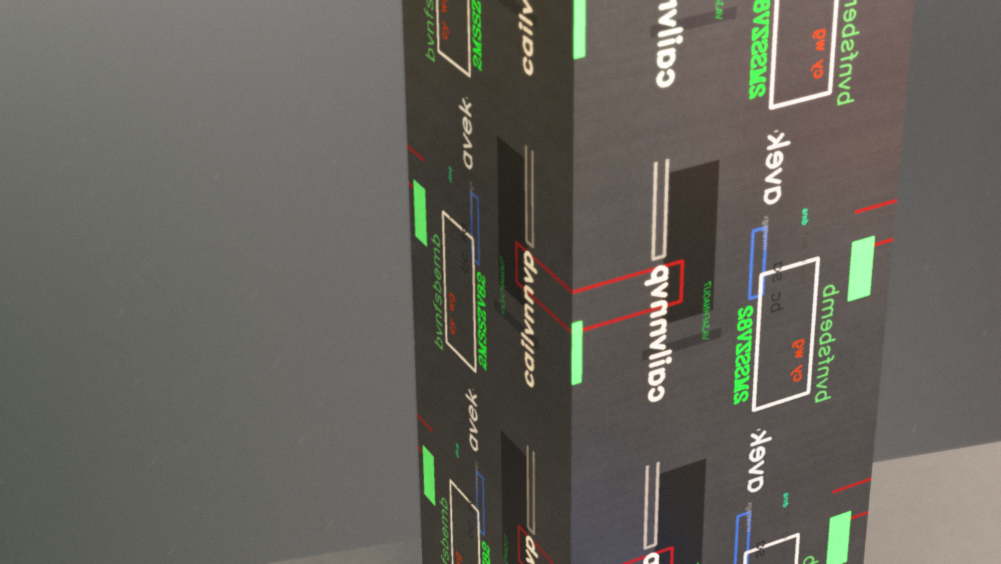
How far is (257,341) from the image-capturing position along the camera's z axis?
7.776 ft

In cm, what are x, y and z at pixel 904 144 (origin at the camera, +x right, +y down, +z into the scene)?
(51.8, -17.6, 277.1)

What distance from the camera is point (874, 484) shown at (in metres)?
0.555

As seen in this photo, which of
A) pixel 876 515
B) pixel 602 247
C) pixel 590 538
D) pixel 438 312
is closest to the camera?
pixel 602 247

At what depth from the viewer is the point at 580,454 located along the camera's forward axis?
0.414 meters

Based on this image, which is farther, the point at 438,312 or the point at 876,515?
the point at 876,515

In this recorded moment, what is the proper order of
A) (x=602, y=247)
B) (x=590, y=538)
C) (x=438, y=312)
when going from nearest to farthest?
1. (x=602, y=247)
2. (x=590, y=538)
3. (x=438, y=312)

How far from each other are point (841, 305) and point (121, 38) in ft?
9.033

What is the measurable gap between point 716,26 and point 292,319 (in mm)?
2045

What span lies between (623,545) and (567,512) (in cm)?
1.7

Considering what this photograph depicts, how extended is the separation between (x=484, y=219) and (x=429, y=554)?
106mm

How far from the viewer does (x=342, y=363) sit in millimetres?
2327

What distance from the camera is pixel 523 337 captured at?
16.51 inches

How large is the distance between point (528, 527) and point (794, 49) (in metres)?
0.114

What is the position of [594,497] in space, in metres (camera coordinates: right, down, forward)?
(0.018, 0.042, 0.421)

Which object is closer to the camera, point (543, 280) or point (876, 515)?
point (543, 280)

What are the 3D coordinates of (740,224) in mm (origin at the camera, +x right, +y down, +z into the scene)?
(45, -11, 408)

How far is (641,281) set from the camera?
15.83 inches

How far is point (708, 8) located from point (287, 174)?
2357 millimetres

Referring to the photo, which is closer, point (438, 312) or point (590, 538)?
point (590, 538)

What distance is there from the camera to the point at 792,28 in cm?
39.2

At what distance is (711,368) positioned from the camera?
421 millimetres

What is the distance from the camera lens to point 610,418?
0.414 metres
